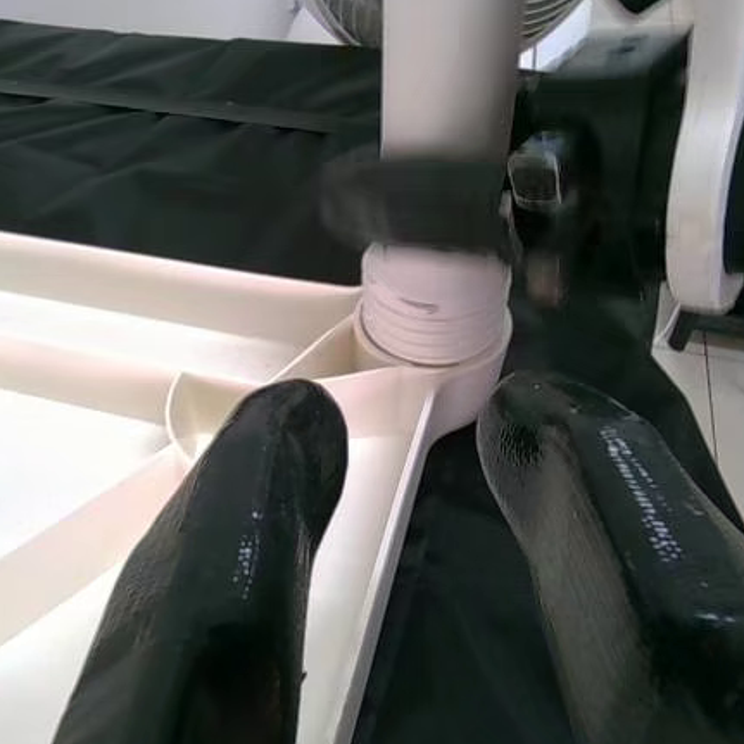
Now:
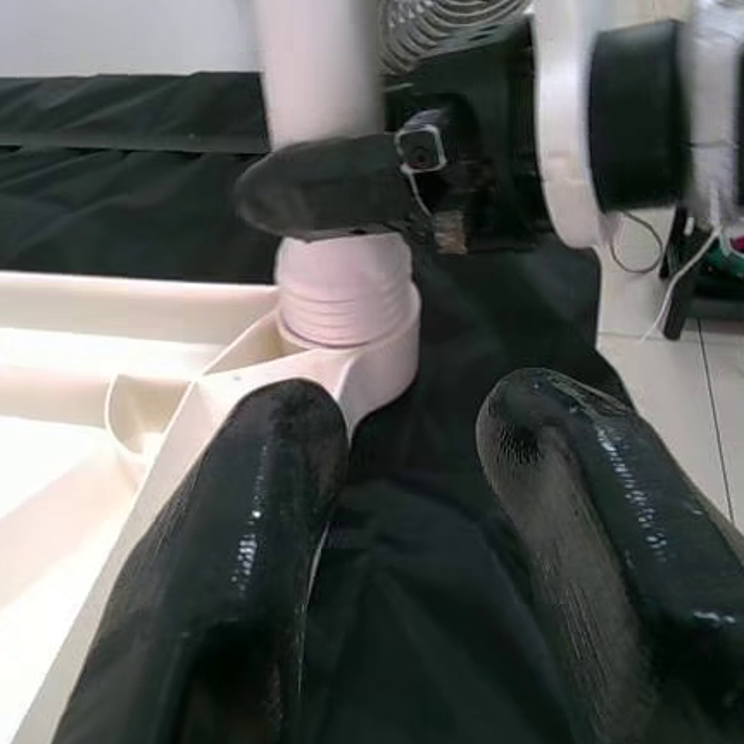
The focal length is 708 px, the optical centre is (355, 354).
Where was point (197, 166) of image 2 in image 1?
[236, 137]
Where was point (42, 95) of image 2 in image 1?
[74, 48]
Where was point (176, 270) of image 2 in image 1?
[214, 247]
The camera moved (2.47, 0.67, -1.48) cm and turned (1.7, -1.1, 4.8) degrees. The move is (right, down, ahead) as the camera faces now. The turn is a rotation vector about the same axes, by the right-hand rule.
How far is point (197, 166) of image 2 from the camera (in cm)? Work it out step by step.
In image 1: (236, 137)
Lens distortion: small
Corrected for the turn = (236, 137) rotated by (-1.7, 1.1, -4.8) degrees = (234, 170)
Shift in x = 234 - 197 = 37 px
Pixels from centre = 234 - 355 = -121 px
Depth = (focal length * move right - pixels from centre * move ahead) / shift = (708 * 2.47 - (-121) * (-1.48)) / 37 = (1748.76 - 179.08) / 37 = 1569.68 / 37 = 42.4 cm
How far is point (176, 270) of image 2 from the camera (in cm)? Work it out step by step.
In image 1: (214, 247)
Lens distortion: small
Corrected for the turn = (214, 247) rotated by (-1.7, 1.1, -4.8) degrees = (221, 280)
Shift in x = 221 - 176 = 45 px
Pixels from centre = 221 - 355 = -134 px
Depth = (focal length * move right - pixels from centre * move ahead) / shift = (708 * 2.47 - (-134) * (-1.48)) / 45 = (1748.76 - 198.32) / 45 = 1550.44 / 45 = 34.5 cm
